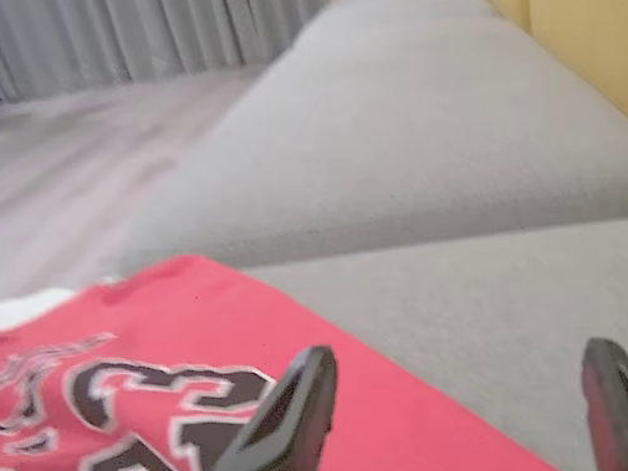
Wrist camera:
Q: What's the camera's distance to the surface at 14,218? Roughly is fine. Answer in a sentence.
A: The depth at the surface at 14,218 is 6 feet.
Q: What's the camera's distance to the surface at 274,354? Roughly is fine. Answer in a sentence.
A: The depth at the surface at 274,354 is 1 foot.
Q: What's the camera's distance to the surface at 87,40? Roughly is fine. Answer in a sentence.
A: The depth at the surface at 87,40 is 12 feet.
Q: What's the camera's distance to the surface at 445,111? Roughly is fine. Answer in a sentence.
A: The depth at the surface at 445,111 is 2 feet.
